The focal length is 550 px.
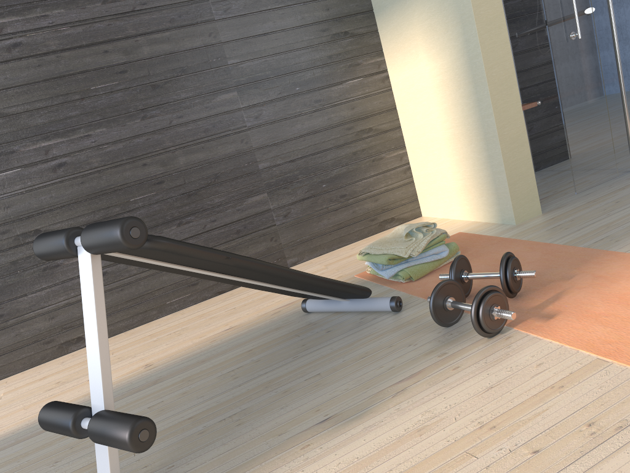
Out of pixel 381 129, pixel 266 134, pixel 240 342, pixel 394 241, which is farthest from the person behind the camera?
pixel 381 129

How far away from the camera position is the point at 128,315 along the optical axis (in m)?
3.06

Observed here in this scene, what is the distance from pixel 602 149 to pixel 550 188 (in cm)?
41

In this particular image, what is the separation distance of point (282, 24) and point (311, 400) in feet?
7.72

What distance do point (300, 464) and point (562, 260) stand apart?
1480 millimetres

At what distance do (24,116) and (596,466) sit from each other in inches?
112

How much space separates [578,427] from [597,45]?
8.64 ft

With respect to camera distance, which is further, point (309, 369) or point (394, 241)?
point (394, 241)

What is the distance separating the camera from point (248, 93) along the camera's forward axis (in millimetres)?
3223

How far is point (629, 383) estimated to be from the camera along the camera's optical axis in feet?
4.57

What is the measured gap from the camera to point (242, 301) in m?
3.01

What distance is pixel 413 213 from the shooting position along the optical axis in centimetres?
376

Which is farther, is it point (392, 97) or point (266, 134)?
point (392, 97)

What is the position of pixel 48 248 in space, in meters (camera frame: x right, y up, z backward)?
(-0.73, -0.03, -1.49)

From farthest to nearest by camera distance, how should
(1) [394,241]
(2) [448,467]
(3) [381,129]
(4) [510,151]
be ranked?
(3) [381,129], (4) [510,151], (1) [394,241], (2) [448,467]

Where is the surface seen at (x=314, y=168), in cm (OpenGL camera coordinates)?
(-1, 43, -343)

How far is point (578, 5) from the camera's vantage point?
10.1 ft

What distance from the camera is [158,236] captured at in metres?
1.43

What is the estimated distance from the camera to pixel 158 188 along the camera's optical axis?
10.0 feet

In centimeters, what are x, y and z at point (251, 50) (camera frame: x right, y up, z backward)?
(-37, 109, -321)

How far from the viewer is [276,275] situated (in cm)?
179

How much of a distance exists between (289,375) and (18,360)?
1711 mm

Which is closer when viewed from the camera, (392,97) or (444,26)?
(444,26)
